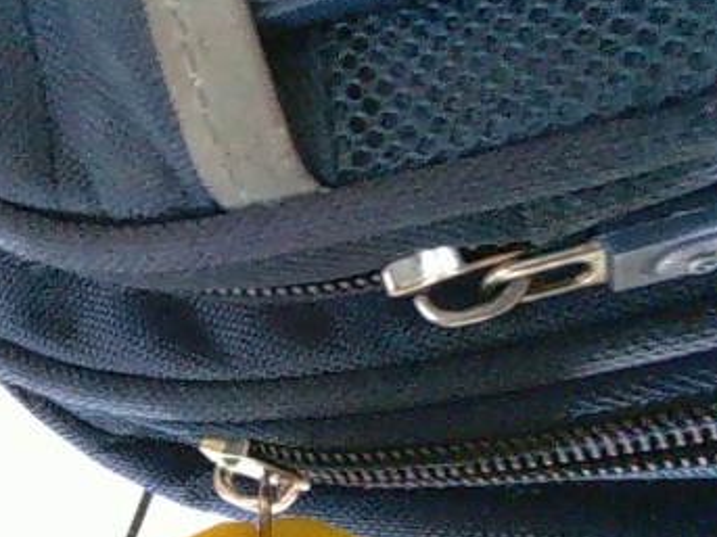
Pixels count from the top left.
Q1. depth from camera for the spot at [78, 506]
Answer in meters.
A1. 0.241 meters.

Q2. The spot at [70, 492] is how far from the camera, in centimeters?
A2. 24.3 centimeters.

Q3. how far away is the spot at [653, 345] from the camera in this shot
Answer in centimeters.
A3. 10.1 centimeters.

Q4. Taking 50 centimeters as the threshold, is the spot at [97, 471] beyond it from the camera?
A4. No.

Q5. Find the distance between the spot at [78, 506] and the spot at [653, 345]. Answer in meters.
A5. 0.194 meters.

